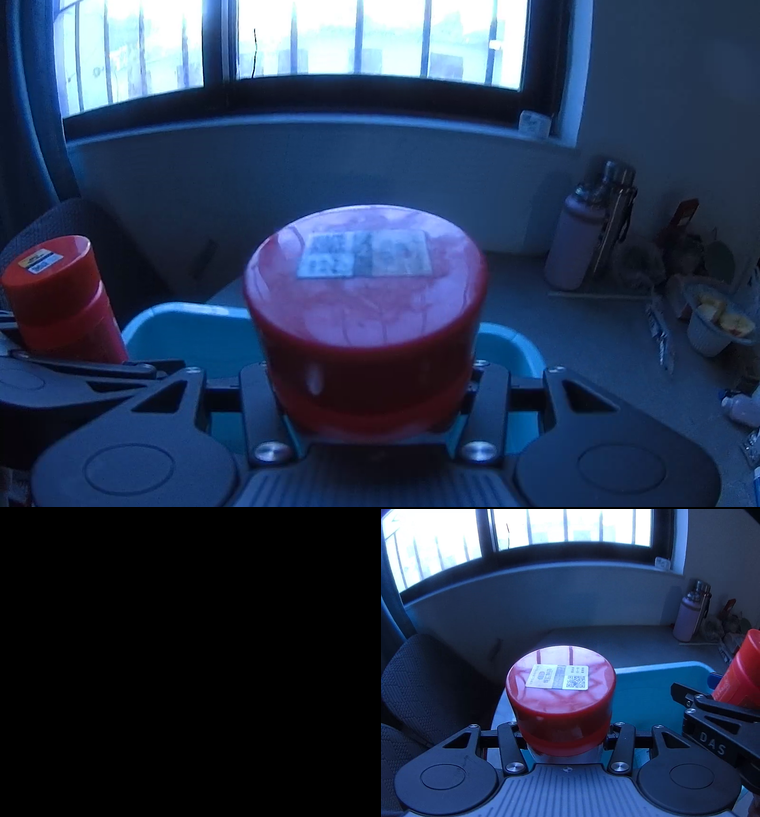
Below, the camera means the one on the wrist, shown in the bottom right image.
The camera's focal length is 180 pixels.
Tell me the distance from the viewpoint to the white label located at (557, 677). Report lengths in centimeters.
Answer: ~7.9 centimeters
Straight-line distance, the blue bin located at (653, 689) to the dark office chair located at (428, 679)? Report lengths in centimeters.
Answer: ~75.0 centimeters
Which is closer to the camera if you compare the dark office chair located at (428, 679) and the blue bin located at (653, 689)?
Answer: The blue bin
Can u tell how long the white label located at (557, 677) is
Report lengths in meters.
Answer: ~0.026 meters
